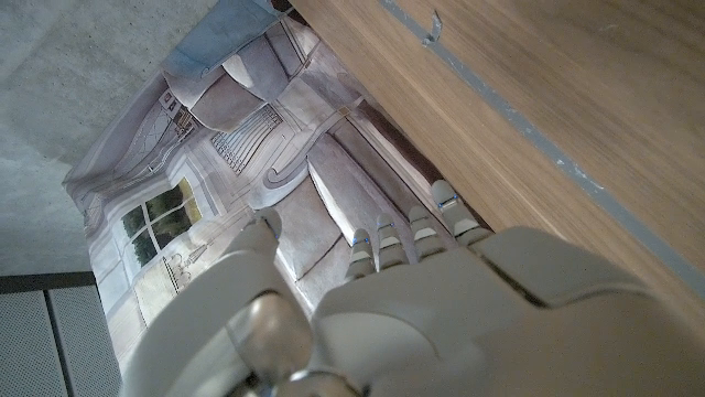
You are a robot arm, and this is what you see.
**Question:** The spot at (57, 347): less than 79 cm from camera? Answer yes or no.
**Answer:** no

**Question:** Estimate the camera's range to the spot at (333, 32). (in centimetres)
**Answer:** 53.6

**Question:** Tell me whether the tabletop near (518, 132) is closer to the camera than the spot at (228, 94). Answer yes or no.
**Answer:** yes

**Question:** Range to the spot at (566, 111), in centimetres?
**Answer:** 19.0

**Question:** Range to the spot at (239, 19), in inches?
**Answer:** 29.7

